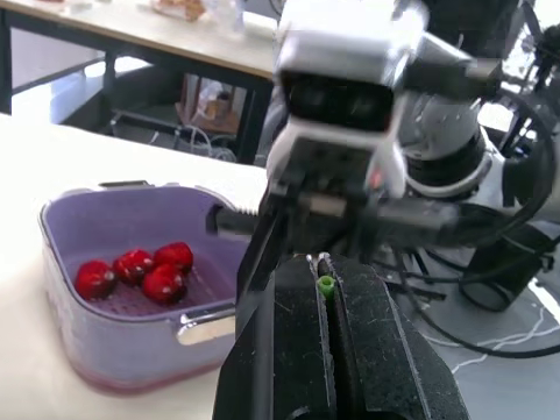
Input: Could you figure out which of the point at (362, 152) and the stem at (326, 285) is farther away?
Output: The point at (362, 152).
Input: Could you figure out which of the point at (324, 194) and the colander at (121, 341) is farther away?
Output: The colander at (121, 341).
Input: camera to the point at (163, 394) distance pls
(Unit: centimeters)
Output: 28.6 centimeters.
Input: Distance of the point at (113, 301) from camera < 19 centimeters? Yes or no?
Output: No.
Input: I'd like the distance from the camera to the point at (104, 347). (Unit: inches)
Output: 10.1 inches.
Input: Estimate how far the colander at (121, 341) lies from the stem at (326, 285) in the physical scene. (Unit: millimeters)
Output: 211 millimeters.
